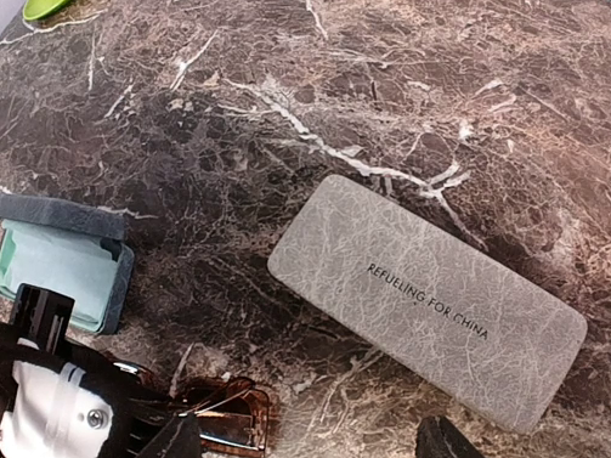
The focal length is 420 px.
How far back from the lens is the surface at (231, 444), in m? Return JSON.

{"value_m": 0.215}

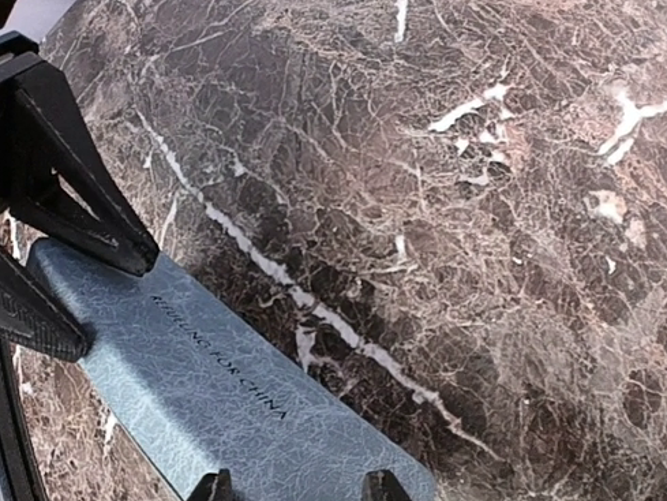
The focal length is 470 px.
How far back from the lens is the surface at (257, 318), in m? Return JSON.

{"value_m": 0.200}

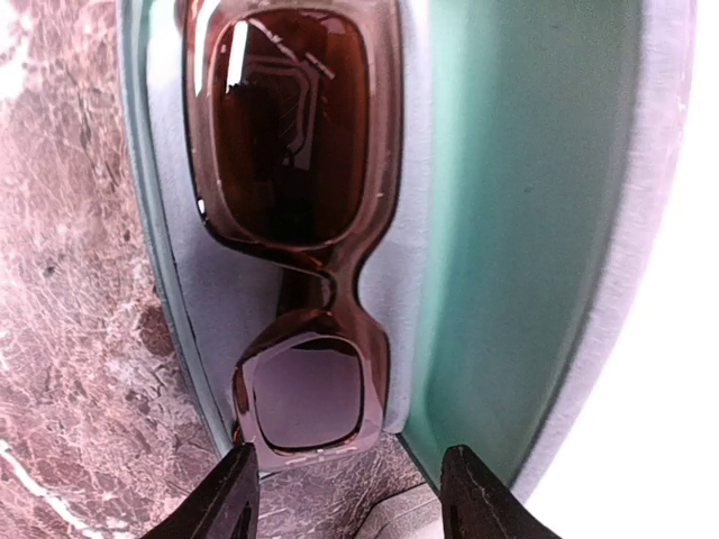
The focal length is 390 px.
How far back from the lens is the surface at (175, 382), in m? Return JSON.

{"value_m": 0.109}

